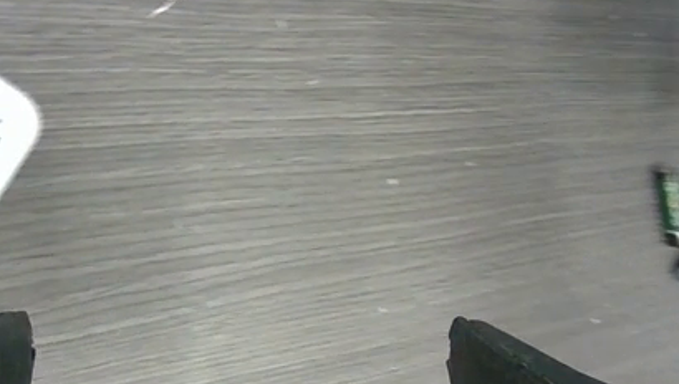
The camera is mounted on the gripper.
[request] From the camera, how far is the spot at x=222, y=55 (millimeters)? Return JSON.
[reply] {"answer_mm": 258}
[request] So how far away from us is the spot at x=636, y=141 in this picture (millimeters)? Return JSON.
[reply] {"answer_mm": 394}
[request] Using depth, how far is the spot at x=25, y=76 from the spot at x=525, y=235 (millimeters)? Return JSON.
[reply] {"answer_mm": 233}
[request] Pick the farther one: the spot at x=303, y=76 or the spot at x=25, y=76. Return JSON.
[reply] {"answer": "spot at x=303, y=76"}
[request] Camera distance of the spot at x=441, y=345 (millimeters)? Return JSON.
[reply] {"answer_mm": 316}
